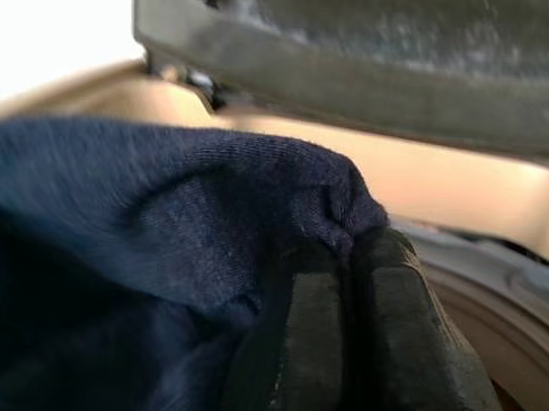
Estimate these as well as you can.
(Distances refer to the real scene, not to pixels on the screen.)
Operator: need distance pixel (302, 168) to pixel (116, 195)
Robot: roughly 37 millimetres
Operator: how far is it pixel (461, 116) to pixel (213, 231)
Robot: Roughly 332 millimetres.
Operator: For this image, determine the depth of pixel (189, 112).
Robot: Depth: 385 millimetres.
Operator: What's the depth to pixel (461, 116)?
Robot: 370 millimetres or so.
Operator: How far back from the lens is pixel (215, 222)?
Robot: About 95 millimetres.
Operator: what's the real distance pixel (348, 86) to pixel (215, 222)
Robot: The distance is about 313 millimetres.
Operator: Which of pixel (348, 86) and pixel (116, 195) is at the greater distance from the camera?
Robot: Pixel (348, 86), I'd say.
